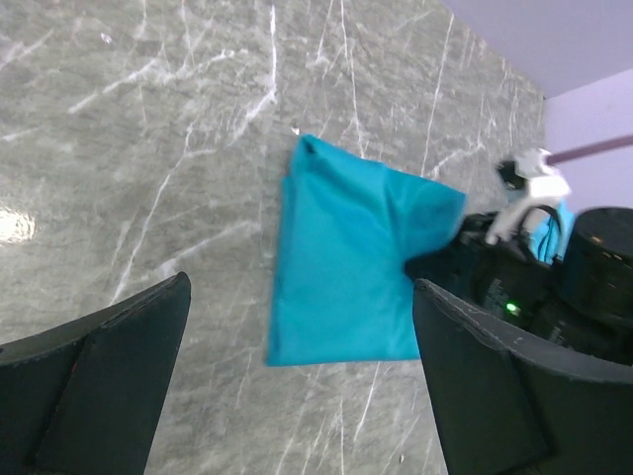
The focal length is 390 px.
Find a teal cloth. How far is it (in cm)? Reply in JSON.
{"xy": [357, 217], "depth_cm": 40.4}
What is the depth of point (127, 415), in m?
0.102
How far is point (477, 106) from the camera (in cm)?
62.0
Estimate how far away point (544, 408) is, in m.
0.063
